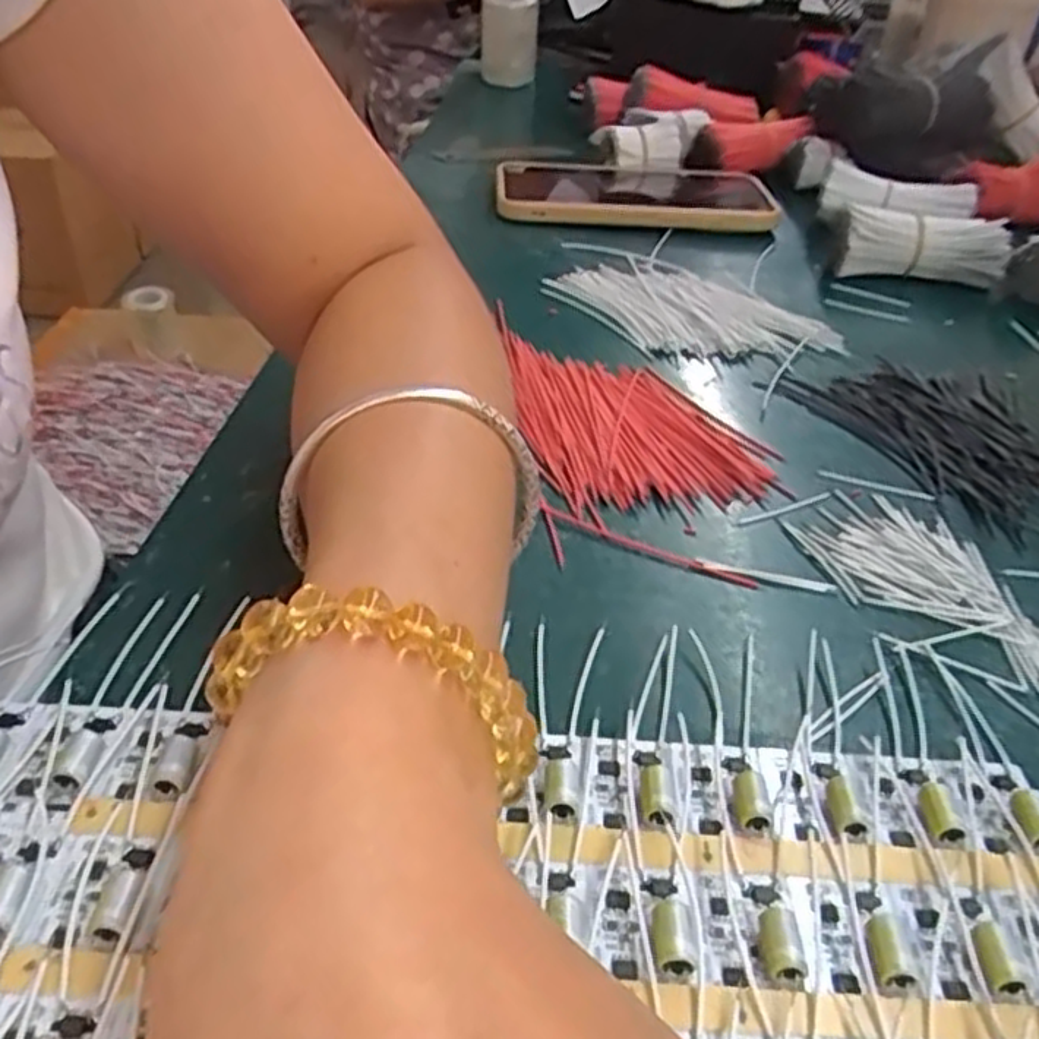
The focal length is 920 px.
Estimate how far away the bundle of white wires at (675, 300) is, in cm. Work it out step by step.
Edge pixels: (565, 248), (846, 350)
Physical size: about 14.9 cm
Size in the image = sqrt((846 - 565)^2 + (350 - 248)^2) = 299 px
Distance = focal length * physical size / size in the image = 920 * 14.9 / 299 = 45.8 cm
